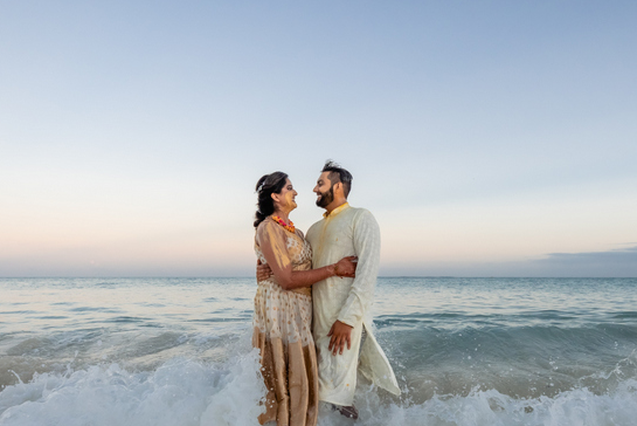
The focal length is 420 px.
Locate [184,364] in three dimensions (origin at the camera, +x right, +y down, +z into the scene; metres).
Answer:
(-1.49, 1.68, 4.55)

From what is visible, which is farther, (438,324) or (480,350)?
(438,324)

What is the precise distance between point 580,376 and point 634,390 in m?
1.49

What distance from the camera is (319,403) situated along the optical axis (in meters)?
3.70

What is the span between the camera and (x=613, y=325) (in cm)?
938

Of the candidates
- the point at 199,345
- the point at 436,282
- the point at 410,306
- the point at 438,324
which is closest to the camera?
the point at 199,345

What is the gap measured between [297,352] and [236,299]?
664 inches

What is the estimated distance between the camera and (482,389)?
5.43 m

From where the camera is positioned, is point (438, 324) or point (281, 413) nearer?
point (281, 413)

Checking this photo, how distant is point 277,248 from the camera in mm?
3442

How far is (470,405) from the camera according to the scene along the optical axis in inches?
153

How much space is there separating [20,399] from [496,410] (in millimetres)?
4996

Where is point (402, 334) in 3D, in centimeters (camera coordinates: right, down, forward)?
(179, 259, 882)

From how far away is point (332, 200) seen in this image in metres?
3.93

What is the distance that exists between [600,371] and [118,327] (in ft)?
33.9

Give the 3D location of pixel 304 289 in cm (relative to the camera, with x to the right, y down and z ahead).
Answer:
(-13, 69, 373)

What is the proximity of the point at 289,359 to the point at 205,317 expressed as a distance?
32.4ft

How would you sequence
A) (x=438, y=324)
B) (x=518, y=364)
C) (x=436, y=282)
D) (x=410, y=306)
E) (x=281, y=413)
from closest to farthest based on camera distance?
(x=281, y=413) < (x=518, y=364) < (x=438, y=324) < (x=410, y=306) < (x=436, y=282)

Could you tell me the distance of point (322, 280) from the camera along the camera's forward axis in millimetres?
3656

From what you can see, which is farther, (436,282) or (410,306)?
(436,282)

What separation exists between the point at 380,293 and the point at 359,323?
67.0 ft

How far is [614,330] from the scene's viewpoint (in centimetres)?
895

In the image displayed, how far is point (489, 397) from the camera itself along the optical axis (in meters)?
4.21
